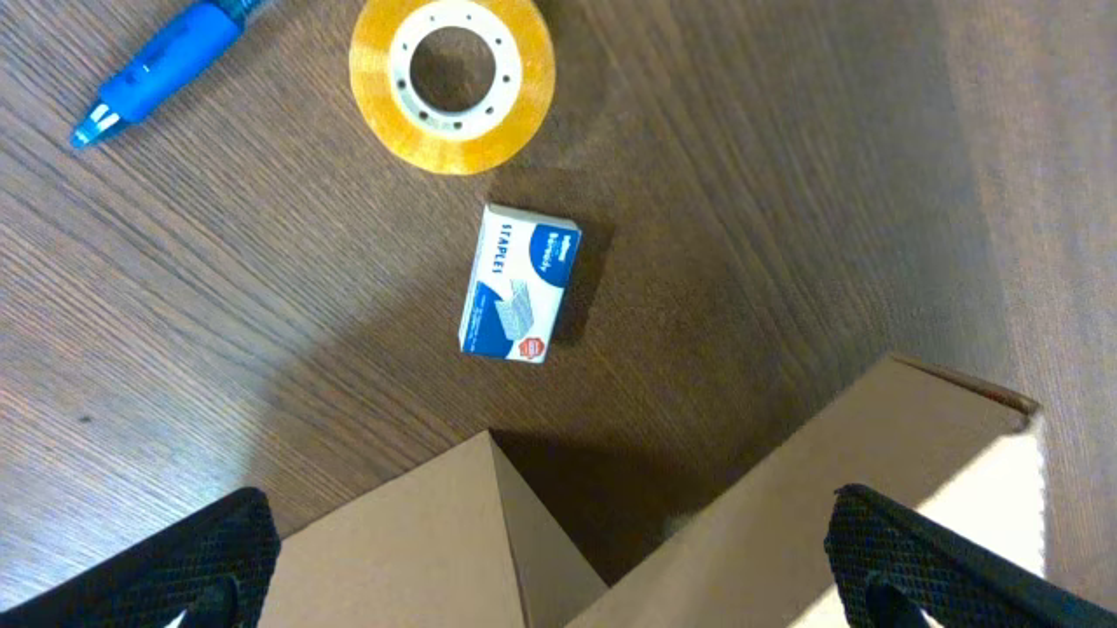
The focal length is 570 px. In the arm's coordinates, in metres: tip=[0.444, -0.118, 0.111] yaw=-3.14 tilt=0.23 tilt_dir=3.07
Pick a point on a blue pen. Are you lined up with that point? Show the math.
Blue pen: at (203, 32)
Spot straight below the gripper: (485, 273)
Error right in the picture ≈ -0.070 m
Error up in the picture ≈ 0.071 m
Picture right, in the arm's axes = (cos(yaw), sin(yaw)) = (cos(-3.14), sin(-3.14)) = (-1.000, -0.002)
Picture up, in the arm's axes = (-sin(yaw), cos(yaw)) = (0.002, -1.000)
Move = error right × picture right + error up × picture up = -0.070 × (-1.000, -0.002) + 0.071 × (0.002, -1.000) = (0.070, -0.071) m
Goal = tip + move = (0.444, -0.118) + (0.070, -0.071) = (0.514, -0.189) m
Length of the move = √(0.070² + (-0.071)²) = 0.100 m
Lined up (within 0.02 m)? 0.100 ≥ 0.02, so no
